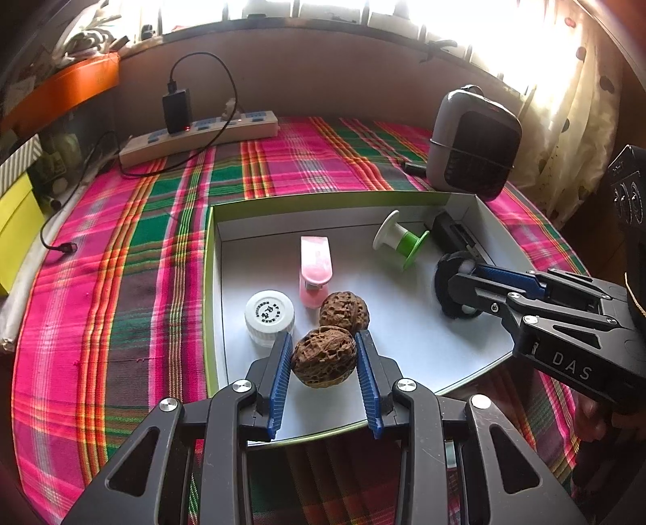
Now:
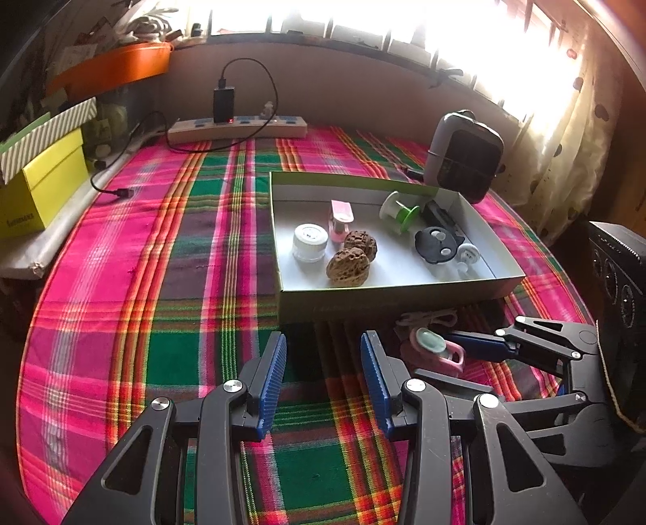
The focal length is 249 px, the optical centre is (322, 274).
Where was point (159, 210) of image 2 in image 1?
[99, 272]
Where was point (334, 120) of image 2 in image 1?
[312, 109]
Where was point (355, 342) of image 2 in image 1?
[341, 464]
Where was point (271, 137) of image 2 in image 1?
[236, 142]
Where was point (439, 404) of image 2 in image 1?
on the gripper
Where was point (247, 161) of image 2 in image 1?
[201, 181]
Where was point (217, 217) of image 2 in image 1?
[157, 277]
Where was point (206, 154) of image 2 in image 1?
[157, 176]
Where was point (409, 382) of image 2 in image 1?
on the gripper
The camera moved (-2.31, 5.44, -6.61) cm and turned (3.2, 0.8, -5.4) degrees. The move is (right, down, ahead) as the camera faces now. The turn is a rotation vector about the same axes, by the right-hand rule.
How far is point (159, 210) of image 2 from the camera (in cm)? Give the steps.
Match in image 1: (99, 272)
Lens distortion: too large to triangulate
Estimated depth ≈ 21.2 cm
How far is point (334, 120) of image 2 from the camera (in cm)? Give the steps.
Match in image 1: (312, 109)
Lens distortion: too large to triangulate
Estimated depth ≈ 51.4 cm
